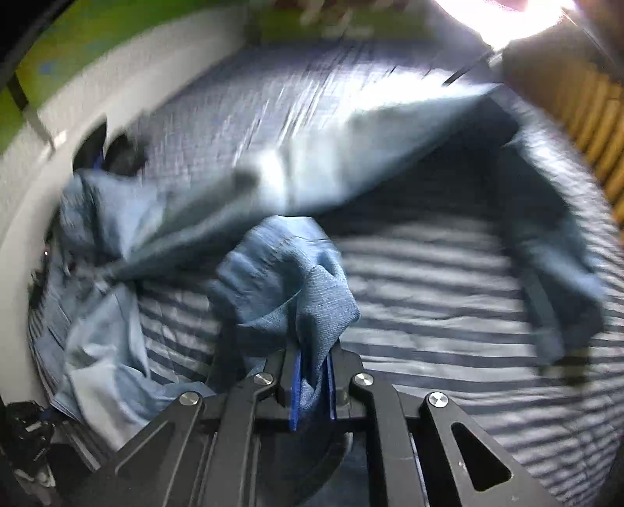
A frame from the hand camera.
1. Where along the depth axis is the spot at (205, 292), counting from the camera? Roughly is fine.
251 mm from the camera.
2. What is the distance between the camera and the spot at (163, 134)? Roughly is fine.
Its depth is about 494 mm.
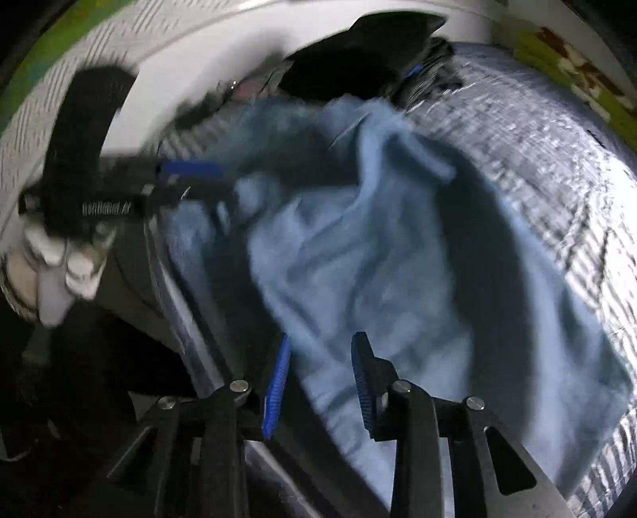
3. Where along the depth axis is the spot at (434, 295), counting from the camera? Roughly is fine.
170 mm from the camera.
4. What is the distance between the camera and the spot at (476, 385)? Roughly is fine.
Its depth is about 137 mm.
